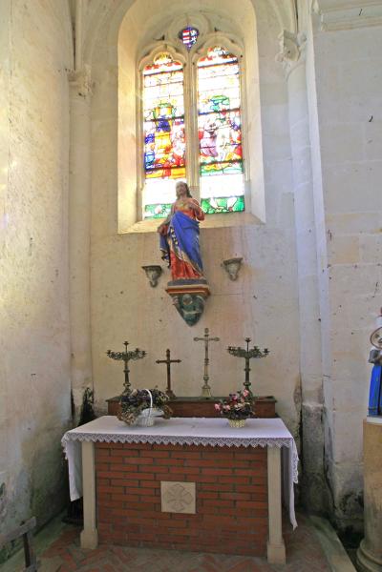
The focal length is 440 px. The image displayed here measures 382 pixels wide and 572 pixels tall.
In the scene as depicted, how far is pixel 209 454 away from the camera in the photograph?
3.96m

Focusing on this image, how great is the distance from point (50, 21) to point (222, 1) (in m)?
2.52

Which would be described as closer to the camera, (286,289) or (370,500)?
(370,500)

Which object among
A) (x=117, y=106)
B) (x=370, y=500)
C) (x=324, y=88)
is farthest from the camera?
(x=117, y=106)

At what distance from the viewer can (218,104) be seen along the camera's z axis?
6.44 metres

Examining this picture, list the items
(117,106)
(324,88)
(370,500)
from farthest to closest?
1. (117,106)
2. (324,88)
3. (370,500)

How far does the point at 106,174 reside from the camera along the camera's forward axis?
19.4 ft

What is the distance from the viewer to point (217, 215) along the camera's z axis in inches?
236

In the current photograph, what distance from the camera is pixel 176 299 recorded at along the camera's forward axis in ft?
17.2

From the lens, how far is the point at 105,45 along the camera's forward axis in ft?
20.4

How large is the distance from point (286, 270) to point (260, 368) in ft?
3.97

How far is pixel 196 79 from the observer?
21.6 ft

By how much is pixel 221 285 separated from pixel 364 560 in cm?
308

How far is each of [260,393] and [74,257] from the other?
2.82 m

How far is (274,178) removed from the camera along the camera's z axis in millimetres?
5508

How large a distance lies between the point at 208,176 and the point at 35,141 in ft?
7.89

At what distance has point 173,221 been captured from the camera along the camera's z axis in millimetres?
5148

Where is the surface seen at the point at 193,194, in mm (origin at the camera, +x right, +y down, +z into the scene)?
(33, -1271, 6191)

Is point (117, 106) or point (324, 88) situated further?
point (117, 106)

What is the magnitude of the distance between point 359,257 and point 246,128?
110 inches

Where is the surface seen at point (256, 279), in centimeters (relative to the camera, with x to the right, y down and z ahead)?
(79, -8, 537)

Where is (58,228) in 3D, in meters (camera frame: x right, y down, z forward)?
(-1.58, -0.69, 5.32)

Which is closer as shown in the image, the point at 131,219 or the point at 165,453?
the point at 165,453
